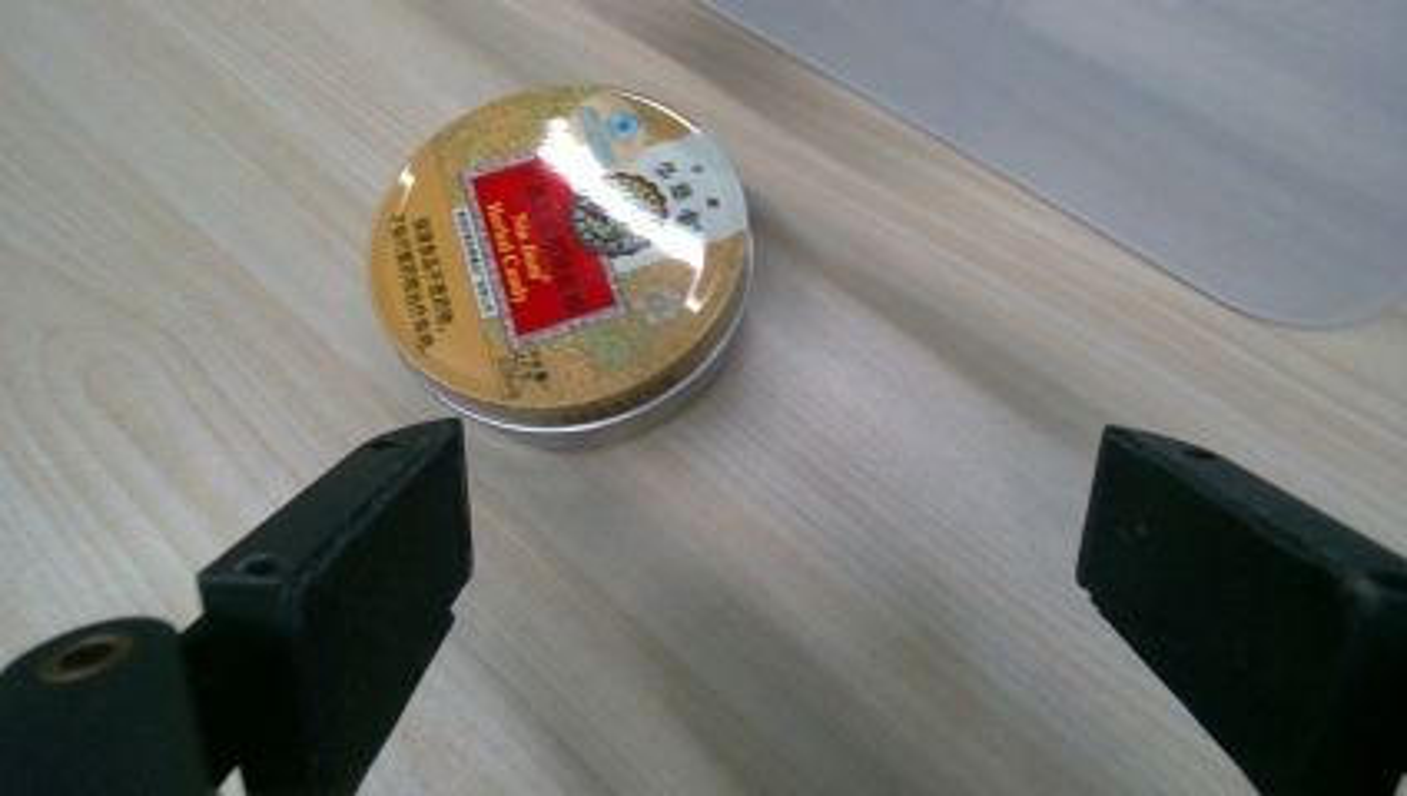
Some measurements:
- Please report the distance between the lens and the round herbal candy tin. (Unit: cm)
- The depth is 12.9 centimeters.
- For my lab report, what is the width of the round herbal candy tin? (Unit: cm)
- Somewhere near 6.9 centimeters.
